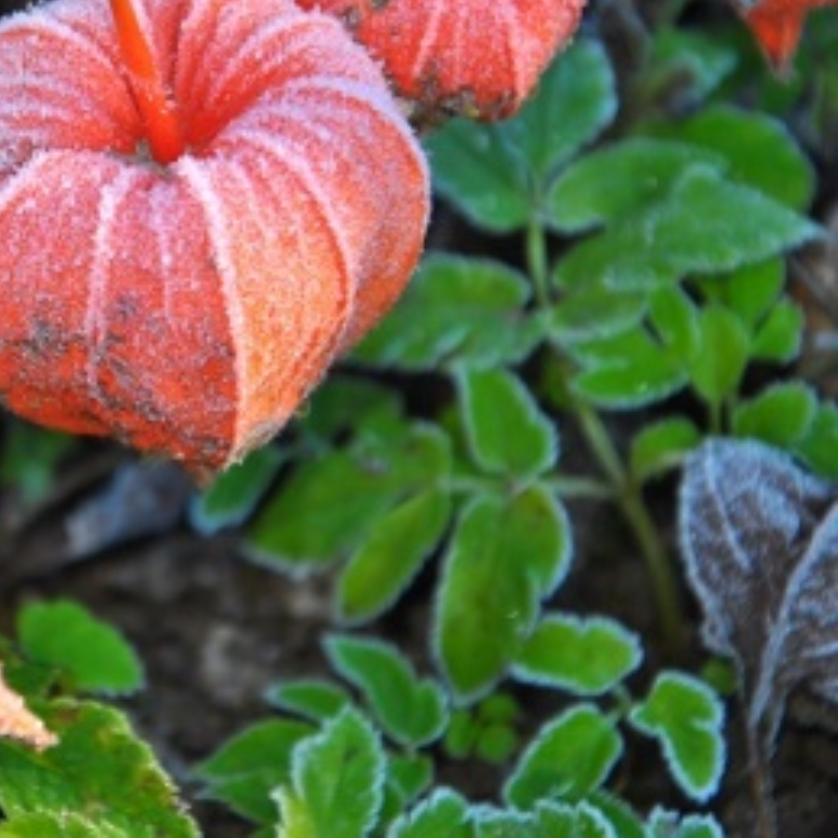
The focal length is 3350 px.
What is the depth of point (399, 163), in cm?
33.3
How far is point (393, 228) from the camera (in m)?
0.334
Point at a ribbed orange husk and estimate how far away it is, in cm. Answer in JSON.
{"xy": [192, 231], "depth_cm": 31.8}
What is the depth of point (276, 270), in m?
0.321
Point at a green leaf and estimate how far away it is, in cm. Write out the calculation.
Position in the image: (687, 237)
Edges: (554, 270), (804, 215)
Apparent size = √((804 − 554)² + (270 − 215)²) = 256 px
Physical size ≈ 3.1 cm
Depth = focal length × physical size / apparent size = 3350 × 3.1 / 256 = 40.6 cm
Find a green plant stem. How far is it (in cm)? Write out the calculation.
Position in the image: (619, 477)
Edges: (525, 231), (684, 651)
Apparent size = √((684 − 525)² + (651 − 231)²) = 449 px
Physical size ≈ 5.6 cm
Depth = focal length × physical size / apparent size = 3350 × 5.6 / 449 = 41.8 cm
